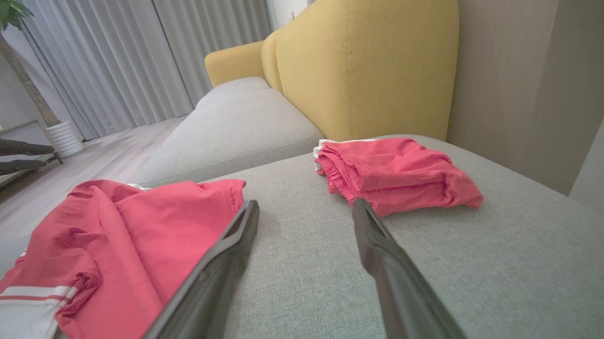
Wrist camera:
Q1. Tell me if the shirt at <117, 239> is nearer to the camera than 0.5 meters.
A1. yes

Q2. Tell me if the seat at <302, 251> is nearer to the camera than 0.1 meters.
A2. no

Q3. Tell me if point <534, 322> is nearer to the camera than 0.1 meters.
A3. no

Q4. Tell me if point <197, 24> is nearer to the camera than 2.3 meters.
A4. no

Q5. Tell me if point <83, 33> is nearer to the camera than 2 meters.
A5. no

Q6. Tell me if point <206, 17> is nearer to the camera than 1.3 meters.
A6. no

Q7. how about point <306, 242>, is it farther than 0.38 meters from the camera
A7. no

